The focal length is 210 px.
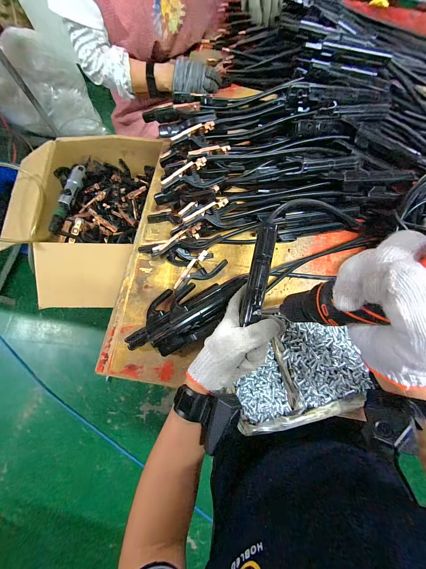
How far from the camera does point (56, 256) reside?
1.897 feet

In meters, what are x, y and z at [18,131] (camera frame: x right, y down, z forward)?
(-1.174, -0.921, 1.276)

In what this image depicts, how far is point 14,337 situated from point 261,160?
150.0 cm

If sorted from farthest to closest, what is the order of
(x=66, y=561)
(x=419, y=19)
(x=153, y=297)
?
(x=66, y=561)
(x=419, y=19)
(x=153, y=297)

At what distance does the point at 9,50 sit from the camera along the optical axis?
1.025 m

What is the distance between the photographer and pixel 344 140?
0.433m

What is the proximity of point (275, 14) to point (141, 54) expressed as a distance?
33.3cm

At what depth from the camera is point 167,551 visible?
23.4cm

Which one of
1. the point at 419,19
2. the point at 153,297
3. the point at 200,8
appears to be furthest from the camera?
the point at 419,19

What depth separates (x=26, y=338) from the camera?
1.153m

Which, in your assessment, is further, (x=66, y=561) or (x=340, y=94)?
(x=66, y=561)

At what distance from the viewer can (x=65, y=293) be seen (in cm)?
60.6

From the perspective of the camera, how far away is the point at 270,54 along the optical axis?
0.526m

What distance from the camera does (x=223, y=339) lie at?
288 millimetres

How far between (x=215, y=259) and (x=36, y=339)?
1.262 meters

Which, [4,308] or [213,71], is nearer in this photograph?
[213,71]

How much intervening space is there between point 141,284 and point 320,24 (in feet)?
2.288

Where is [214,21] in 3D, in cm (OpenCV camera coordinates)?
(0.4, -78.8, 63.6)

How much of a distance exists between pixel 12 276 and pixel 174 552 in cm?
148.6

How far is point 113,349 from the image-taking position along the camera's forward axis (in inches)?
15.40

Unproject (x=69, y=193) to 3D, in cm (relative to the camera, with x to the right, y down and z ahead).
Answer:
(-42.0, -26.7, 62.0)

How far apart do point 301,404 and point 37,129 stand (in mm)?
1905

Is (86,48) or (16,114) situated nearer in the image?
(86,48)
